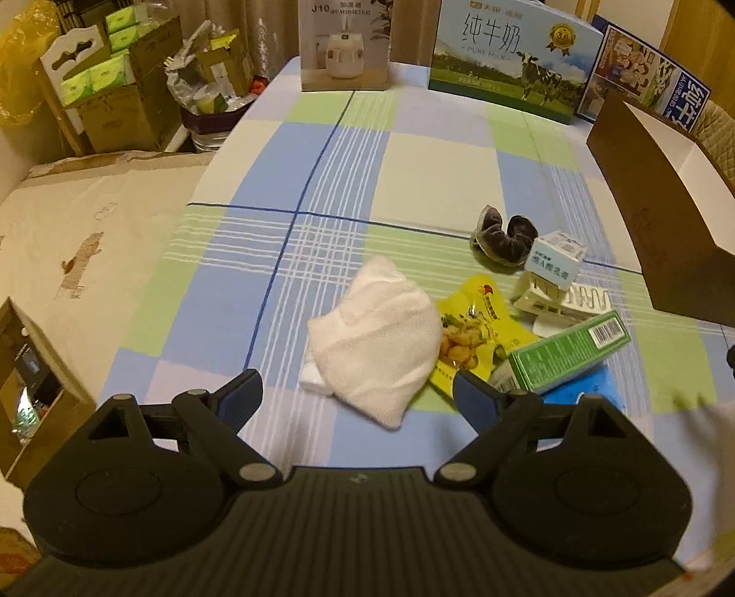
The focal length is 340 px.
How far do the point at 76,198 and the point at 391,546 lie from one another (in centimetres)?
114.3

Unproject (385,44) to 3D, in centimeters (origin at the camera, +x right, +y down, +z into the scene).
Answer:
(3.8, -36.6, 41.0)

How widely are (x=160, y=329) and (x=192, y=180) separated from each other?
64.4 cm

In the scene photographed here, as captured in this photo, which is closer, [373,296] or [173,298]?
[373,296]

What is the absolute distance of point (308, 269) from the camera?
29.2 cm

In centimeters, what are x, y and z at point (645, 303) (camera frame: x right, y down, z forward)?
(32.3, 1.3, 28.8)

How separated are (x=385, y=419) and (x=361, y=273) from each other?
96mm

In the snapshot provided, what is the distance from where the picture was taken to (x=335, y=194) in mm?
344

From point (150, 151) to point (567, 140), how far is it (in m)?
1.113

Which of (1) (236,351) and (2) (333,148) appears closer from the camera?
(1) (236,351)

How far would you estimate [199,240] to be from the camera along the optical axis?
0.305 meters

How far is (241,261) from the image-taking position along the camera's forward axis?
0.293m

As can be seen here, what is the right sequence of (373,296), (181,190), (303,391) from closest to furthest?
(373,296) < (303,391) < (181,190)

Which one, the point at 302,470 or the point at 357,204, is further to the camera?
the point at 357,204

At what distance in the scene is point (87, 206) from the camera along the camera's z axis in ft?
2.353

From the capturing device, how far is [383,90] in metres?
0.482

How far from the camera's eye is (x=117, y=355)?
0.766ft

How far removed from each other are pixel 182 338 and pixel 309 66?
42.5cm

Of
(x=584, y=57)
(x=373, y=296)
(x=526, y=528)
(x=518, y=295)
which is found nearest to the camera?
(x=526, y=528)

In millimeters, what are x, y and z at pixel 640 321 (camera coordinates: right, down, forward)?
(300, 31, 275)

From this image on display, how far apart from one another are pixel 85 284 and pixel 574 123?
3.487 ft

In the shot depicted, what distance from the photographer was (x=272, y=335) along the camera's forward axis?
0.256 meters

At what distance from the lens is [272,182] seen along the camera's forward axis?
0.351m
